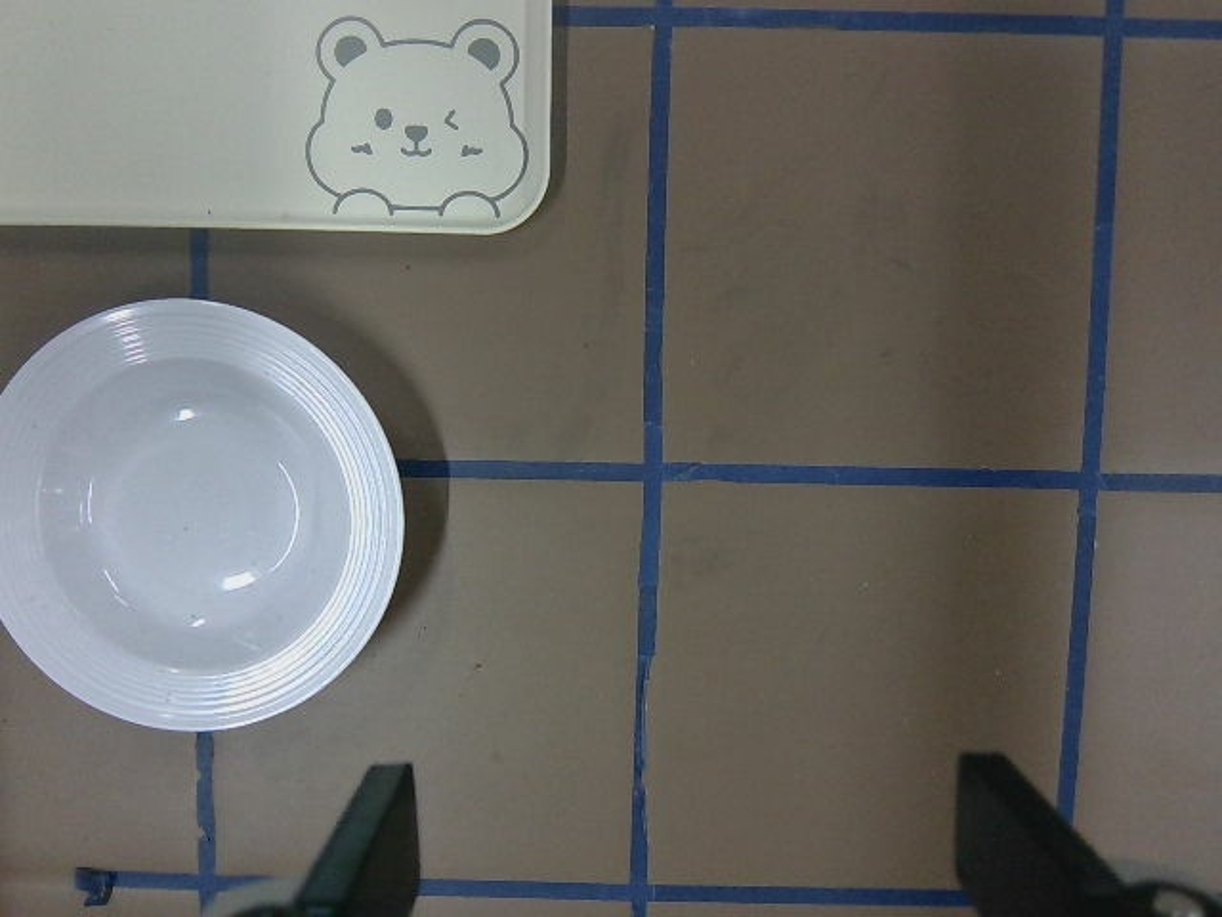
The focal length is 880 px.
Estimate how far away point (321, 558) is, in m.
0.47
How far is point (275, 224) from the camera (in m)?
0.47
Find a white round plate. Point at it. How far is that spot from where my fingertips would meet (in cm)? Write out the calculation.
Where the fingertips would meet: at (682, 784), depth ~ 16.0 cm
White round plate: at (201, 497), depth ~ 47.5 cm
Forward = object depth - fingertip depth = 47.5 - 16.0 = 31.5 cm
Right of the fingertips ~ -23.8 cm
Down from the fingertips ~ -3.6 cm
Total distance = sqrt(forward**2 + right**2 + down**2) = sqrt(31.5**2 + (-23.8)**2 + (-3.6)**2) = 39.6 cm
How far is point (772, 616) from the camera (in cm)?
48.5
